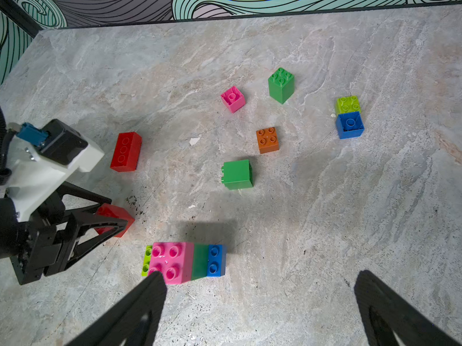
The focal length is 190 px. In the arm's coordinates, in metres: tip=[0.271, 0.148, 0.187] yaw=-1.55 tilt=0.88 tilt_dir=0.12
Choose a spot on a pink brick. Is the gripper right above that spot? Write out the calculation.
Pink brick: at (170, 255)
Going straight down, the gripper lands at: (273, 269)
Offset right in the picture ≈ -0.084 m
Offset up in the picture ≈ 0.013 m
Picture right, in the arm's axes = (cos(yaw), sin(yaw)) = (cos(-1.55), sin(-1.55)) = (0.021, -1.000)
Picture up, in the arm's axes = (-sin(yaw), cos(yaw)) = (1.000, 0.021)
Move = offset right × picture right + offset up × picture up = -0.084 × (0.021, -1.000) + 0.013 × (1.000, 0.021) = (0.011, 0.084) m
New position = tip + move = (0.271, 0.148) + (0.011, 0.084) = (0.282, 0.232) m
Length of the move = √(0.011² + 0.084²) = 0.085 m
Lined up (within 0.02 m)? 0.085 ≥ 0.02, so no
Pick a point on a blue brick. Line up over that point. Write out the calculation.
Blue brick: at (349, 125)
Going straight down, the gripper lands at: (273, 269)
Offset right in the picture ≈ 0.131 m
Offset up in the picture ≈ 0.200 m
Picture right, in the arm's axes = (cos(yaw), sin(yaw)) = (cos(-1.55), sin(-1.55)) = (0.021, -1.000)
Picture up, in the arm's axes = (-sin(yaw), cos(yaw)) = (1.000, 0.021)
Move = offset right × picture right + offset up × picture up = 0.131 × (0.021, -1.000) + 0.200 × (1.000, 0.021) = (0.203, -0.127) m
New position = tip + move = (0.271, 0.148) + (0.203, -0.127) = (0.474, 0.021) m
Length of the move = √(0.203² + (-0.127)²) = 0.239 m
Lined up to begin with (within 0.02 m)? 0.239 ≥ 0.02, so no
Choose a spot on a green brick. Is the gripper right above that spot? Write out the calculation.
Green brick: at (282, 80)
Going straight down, the gripper lands at: (273, 269)
Offset right in the picture ≈ 0.026 m
Offset up in the picture ≈ 0.275 m
Picture right, in the arm's axes = (cos(yaw), sin(yaw)) = (cos(-1.55), sin(-1.55)) = (0.021, -1.000)
Picture up, in the arm's axes = (-sin(yaw), cos(yaw)) = (1.000, 0.021)
Move = offset right × picture right + offset up × picture up = 0.026 × (0.021, -1.000) + 0.275 × (1.000, 0.021) = (0.276, -0.020) m
New position = tip + move = (0.271, 0.148) + (0.276, -0.020) = (0.547, 0.128) m
Length of the move = √(0.276² + (-0.020)²) = 0.277 m
Lined up (within 0.02 m)? 0.277 ≥ 0.02, so no
